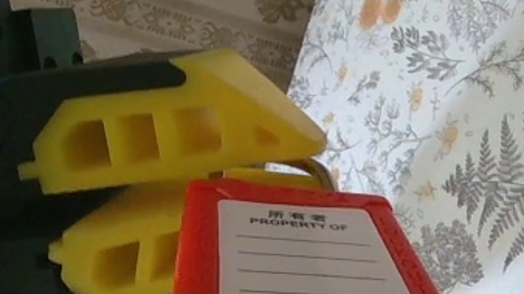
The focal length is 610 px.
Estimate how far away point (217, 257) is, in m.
0.086
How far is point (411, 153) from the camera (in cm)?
46.2
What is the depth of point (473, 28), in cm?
42.6
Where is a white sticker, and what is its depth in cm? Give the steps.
Location: (282, 252)
Opposite edges: (219, 249), (391, 259)
Size in pixels = √((391 − 219)² + (259 − 249)²) = 172 px
True size ≈ 2.6 cm
Distance = focal length × true size / size in pixels = 610 × 2.6 / 172 = 9.2 cm
